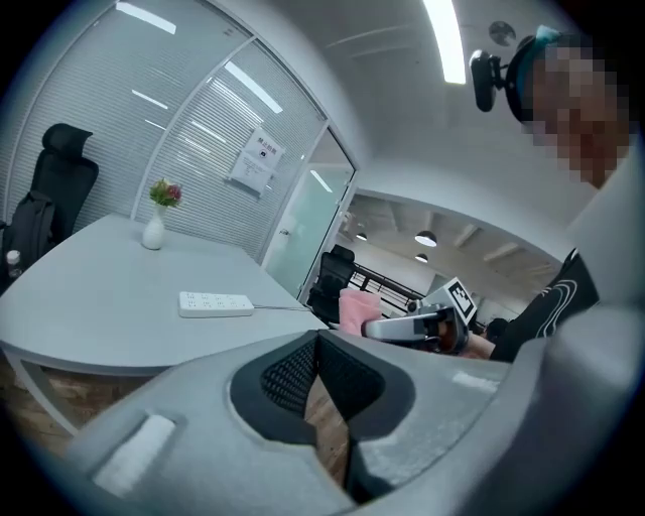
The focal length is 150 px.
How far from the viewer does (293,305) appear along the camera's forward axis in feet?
2.279

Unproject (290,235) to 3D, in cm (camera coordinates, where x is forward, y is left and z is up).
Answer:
(238.2, 47.5, 33.5)

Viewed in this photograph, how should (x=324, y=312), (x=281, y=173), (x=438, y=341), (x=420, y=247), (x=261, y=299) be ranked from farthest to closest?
(x=420, y=247) > (x=324, y=312) > (x=281, y=173) > (x=261, y=299) > (x=438, y=341)

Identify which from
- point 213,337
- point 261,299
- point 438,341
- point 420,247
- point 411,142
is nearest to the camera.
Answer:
point 438,341

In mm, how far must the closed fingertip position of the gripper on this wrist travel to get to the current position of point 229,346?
360

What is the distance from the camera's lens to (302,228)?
2338 mm

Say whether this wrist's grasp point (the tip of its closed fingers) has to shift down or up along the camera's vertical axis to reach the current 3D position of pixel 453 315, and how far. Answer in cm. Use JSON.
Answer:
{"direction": "down", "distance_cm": 2.5}

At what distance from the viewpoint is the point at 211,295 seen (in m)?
0.414

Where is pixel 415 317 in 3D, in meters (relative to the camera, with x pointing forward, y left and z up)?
(0.163, -0.117, -0.076)

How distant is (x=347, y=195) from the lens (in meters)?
2.303

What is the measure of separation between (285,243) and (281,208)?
1.046 metres

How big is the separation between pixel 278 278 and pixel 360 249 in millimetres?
3516

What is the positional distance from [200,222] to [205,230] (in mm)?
74

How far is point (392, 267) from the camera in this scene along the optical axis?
4.947m

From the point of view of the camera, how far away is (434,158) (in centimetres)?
177.1

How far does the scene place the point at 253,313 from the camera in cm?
49.8

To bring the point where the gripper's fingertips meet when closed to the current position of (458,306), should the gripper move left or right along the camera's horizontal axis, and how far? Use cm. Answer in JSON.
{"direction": "right", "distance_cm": 18.3}

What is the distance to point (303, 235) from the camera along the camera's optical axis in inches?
92.65

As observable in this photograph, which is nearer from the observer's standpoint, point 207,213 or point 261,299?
point 261,299

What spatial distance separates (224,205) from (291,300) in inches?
36.78

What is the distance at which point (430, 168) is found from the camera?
1.786m

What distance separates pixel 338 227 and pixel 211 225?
175.7 centimetres

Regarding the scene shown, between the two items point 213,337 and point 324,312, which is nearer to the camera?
point 213,337

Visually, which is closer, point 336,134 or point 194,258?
point 194,258

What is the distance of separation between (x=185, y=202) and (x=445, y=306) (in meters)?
1.366

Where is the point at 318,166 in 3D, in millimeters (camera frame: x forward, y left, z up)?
(2087, 24, 1344)

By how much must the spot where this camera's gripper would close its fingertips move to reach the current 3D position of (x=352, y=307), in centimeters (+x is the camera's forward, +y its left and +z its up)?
(6.7, -3.0, -0.9)
